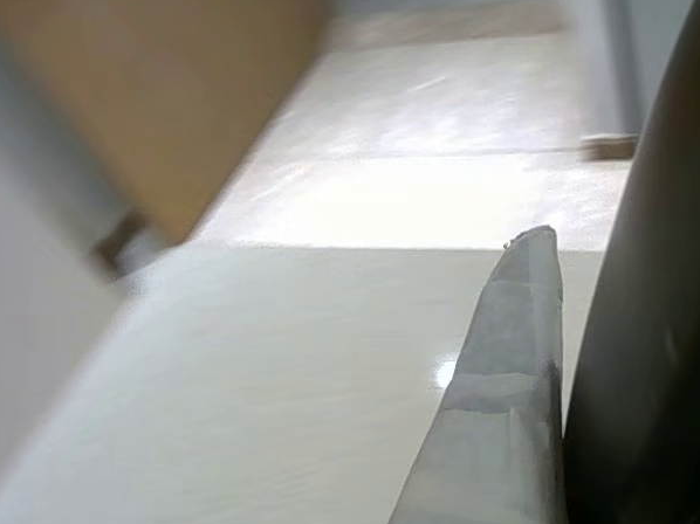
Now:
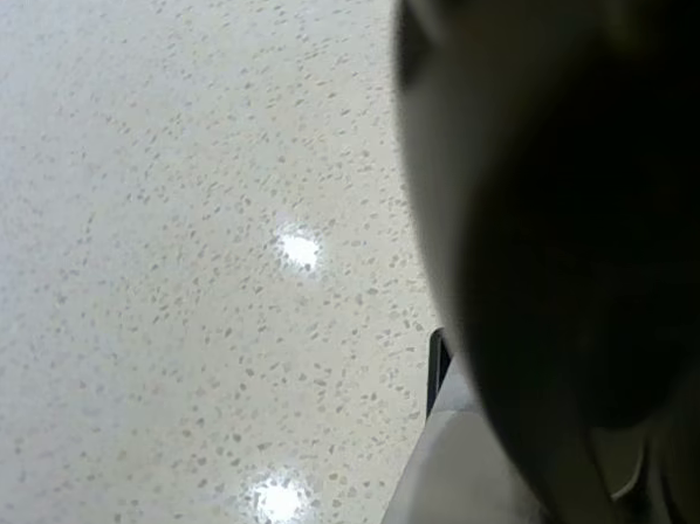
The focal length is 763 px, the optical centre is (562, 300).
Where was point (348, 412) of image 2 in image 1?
out of view
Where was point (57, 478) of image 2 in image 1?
out of view
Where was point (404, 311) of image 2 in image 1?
out of view
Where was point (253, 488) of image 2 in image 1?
out of view
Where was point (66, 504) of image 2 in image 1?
out of view
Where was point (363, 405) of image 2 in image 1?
out of view
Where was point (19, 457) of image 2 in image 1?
out of view
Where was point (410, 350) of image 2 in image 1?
out of view
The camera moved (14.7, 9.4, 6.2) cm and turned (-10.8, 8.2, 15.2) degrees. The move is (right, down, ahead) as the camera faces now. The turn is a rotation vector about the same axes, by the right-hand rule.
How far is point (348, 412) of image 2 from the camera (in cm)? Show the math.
Same point in image 1: out of view, so can't triangulate
Depth ≈ 30.7 cm
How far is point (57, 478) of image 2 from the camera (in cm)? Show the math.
Same point in image 1: out of view, so can't triangulate
Depth ≈ 32.2 cm
